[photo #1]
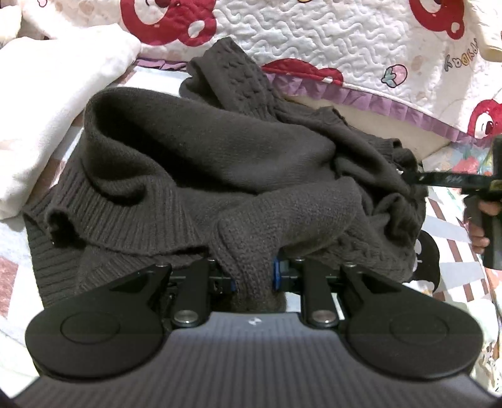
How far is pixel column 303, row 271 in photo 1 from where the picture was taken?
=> 92 millimetres
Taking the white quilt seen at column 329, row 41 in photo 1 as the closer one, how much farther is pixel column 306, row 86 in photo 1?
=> 81 millimetres
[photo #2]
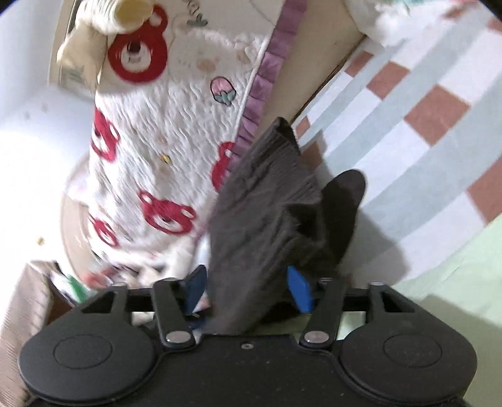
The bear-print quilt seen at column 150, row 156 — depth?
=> 668 millimetres
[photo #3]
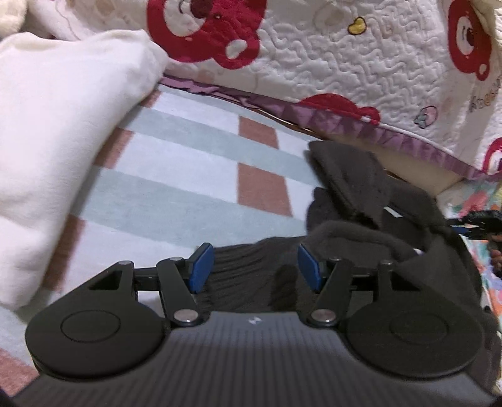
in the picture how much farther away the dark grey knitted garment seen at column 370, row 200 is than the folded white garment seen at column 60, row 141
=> 203 millimetres
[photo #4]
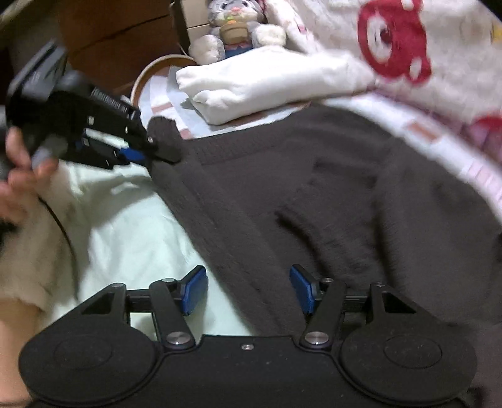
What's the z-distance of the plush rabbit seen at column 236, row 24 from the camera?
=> 588 millimetres
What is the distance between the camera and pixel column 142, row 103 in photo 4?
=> 555 millimetres
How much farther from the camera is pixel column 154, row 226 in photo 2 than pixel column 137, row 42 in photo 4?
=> 430 millimetres
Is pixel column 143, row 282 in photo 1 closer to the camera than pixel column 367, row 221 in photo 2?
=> yes
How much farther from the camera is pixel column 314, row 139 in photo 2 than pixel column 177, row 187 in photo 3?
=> 184 millimetres
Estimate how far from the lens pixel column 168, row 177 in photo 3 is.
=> 228 millimetres
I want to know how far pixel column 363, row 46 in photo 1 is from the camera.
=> 393 millimetres
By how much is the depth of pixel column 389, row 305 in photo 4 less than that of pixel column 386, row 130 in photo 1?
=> 474 millimetres
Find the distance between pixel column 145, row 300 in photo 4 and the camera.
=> 85 millimetres
